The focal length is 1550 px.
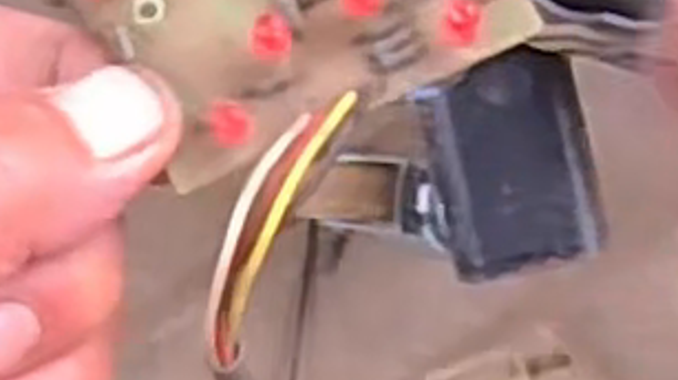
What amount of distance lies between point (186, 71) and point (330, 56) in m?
0.02

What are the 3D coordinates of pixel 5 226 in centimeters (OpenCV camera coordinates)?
(-4.5, 0.5, 20.5)

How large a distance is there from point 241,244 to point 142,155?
2.0 centimetres

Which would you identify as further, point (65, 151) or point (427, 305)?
point (427, 305)

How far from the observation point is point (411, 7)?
22.8 cm

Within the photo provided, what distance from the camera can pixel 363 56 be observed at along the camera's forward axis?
22.8cm

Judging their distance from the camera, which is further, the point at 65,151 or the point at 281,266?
the point at 281,266

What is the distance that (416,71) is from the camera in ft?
0.74

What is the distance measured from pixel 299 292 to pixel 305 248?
0.02 metres

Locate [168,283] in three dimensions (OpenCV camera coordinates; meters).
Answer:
(-0.072, 0.040, 0.658)

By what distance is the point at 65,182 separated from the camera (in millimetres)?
210

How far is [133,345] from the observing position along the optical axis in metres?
0.67

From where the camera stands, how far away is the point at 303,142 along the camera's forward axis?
225 mm

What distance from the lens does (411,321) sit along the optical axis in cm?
72.1

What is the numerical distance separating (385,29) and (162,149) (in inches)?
1.46

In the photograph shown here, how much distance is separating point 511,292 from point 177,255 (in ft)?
0.52

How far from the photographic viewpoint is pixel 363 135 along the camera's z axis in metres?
0.70

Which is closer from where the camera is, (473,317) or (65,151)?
(65,151)

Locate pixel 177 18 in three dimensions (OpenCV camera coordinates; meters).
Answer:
(-0.024, -0.026, 0.233)

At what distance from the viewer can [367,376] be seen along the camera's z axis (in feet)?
2.37
